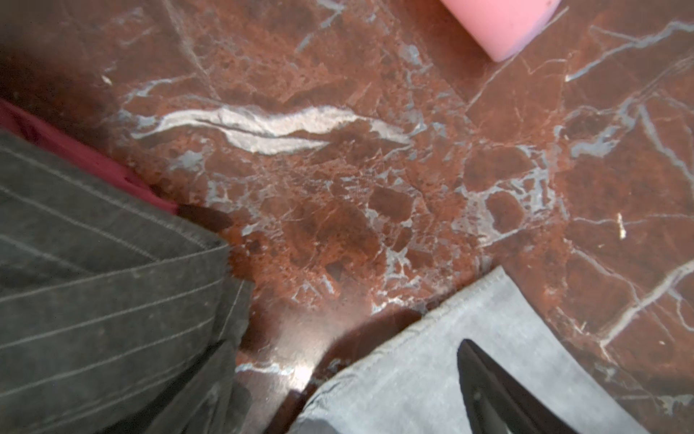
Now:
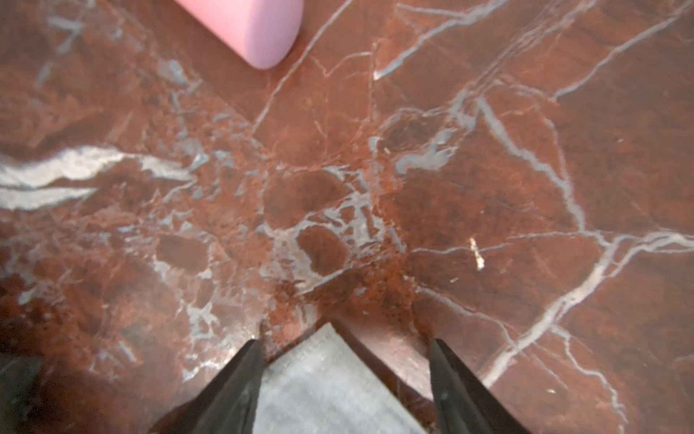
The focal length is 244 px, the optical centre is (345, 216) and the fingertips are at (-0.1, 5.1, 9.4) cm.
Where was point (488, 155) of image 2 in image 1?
[641, 149]
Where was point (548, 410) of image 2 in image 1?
[658, 358]
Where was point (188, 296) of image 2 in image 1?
[389, 240]
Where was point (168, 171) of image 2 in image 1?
[391, 134]
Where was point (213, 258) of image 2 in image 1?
[416, 210]
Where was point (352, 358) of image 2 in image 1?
[518, 295]
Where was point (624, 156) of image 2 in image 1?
out of view
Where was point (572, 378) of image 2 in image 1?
[679, 333]
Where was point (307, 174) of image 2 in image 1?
[502, 149]
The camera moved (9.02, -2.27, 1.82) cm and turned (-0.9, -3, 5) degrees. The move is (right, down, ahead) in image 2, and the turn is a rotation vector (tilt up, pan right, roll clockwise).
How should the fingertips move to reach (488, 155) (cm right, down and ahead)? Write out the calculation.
In image 1: (641, 149)
Lens distortion: small
With the camera's turn undone = (641, 149) rotated by (0.9, 3, -5) degrees = (669, 112)
Shift in x = 669 - 488 = 181 px
Pixels from centre = 669 - 345 = 324 px
Depth = (focal length · move right - pixels from centre · move ahead) / shift = (244 · 9.02 - 324 · 1.82) / 181 = (2200.88 - 589.68) / 181 = 1611.2 / 181 = 8.9 cm
Right of the camera = (x - centre x) · depth / focal length = (488 - 345) · 8.9 / 244 = 5.2 cm
Down from the camera = (y - centre y) · depth / focal length = (155 - 216) · 8.9 / 244 = -2.2 cm
Offset = (right, down, depth) - fingertips = (5.2, -2.2, 8.9) - (-0.1, 5.1, 9.4) = (5.3, -7.3, -0.5) cm
Between the fingers? no
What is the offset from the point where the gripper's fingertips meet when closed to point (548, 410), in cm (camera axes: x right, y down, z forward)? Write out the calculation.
In image 1: (658, 358)
Lens distortion: small
With the camera's turn undone = (658, 358) rotated by (0.9, 3, -5) degrees = (703, 333)
Shift in x = 703 - 548 = 155 px
Pixels from centre = 703 - 345 = 358 px
Depth = (focal length · move right - pixels from centre · move ahead) / shift = (244 · 9.02 - 358 · 1.82) / 155 = (2200.88 - 651.56) / 155 = 1549.32 / 155 = 10.0 cm
Right of the camera ≈ 8.4 cm
Down from the camera ≈ 7.5 cm
Offset = (right, down, depth) - fingertips = (8.4, 7.5, 10.0) - (-0.1, 5.1, 9.4) = (8.5, 2.4, 0.6) cm
Between the fingers? no
